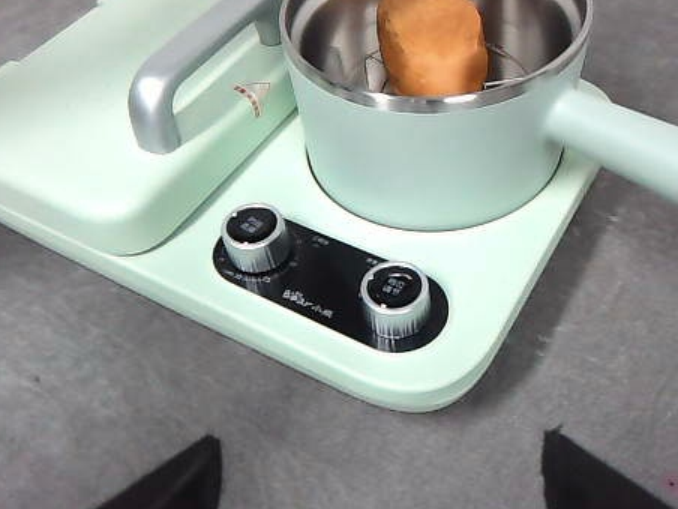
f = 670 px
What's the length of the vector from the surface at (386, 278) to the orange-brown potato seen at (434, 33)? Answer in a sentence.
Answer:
The actual distance between the surface at (386, 278) and the orange-brown potato seen at (434, 33) is close to 0.125 m.
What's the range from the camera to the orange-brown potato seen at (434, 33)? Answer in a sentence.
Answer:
Along the camera's viewing axis, the orange-brown potato seen at (434, 33) is 0.343 m out.
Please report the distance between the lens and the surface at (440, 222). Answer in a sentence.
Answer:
The surface at (440, 222) appears at a camera distance of 0.362 m.
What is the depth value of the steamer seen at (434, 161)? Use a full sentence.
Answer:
The distance between the camera and the steamer seen at (434, 161) comes out to 0.329 m.
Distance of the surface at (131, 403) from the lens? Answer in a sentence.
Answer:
The z-distance from the camera to the surface at (131, 403) is 0.383 m.
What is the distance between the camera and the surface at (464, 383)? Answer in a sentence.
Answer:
The surface at (464, 383) has a depth from the camera of 0.314 m.
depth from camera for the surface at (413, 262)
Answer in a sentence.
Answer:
From the viewpoint of this photo, the surface at (413, 262) is 0.356 m away.
